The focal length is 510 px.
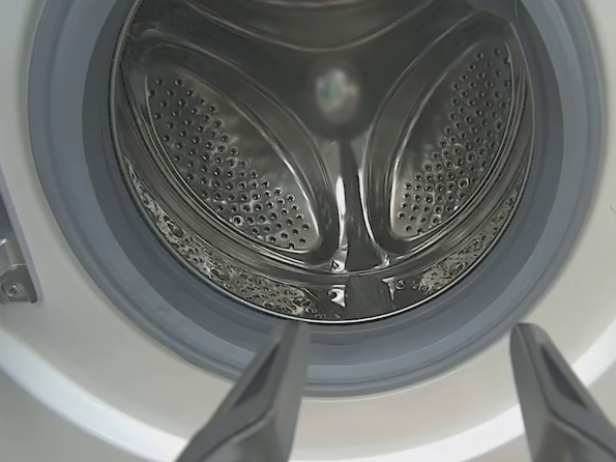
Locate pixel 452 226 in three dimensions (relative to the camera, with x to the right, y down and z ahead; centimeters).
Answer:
(18.6, -0.3, 64.2)

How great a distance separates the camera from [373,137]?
60.1 centimetres

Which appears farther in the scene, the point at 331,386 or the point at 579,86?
the point at 331,386

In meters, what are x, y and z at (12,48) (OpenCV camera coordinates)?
(-0.139, -0.087, 0.273)

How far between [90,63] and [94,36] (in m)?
0.014

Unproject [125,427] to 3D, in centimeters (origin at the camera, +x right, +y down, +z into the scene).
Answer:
(-11.9, 13.2, 35.6)

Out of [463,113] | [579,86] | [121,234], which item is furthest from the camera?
[463,113]

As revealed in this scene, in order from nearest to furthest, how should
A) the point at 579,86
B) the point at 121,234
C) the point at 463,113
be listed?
the point at 579,86, the point at 121,234, the point at 463,113

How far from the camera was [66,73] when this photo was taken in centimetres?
27.5

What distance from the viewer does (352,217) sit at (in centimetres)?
64.5

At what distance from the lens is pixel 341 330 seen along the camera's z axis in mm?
383

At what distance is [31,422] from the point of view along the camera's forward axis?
341 millimetres

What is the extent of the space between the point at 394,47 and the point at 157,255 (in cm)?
34.9

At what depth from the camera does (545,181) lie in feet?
0.980

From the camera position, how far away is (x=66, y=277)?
32.3cm

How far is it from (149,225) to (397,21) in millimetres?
344

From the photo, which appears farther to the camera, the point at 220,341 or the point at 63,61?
the point at 220,341

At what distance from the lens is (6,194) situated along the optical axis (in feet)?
0.991

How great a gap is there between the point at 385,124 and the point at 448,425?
0.358 meters

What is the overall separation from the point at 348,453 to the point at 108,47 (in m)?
0.304

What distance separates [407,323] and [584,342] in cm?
12.9

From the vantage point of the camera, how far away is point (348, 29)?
550mm

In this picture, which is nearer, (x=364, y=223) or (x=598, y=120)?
(x=598, y=120)
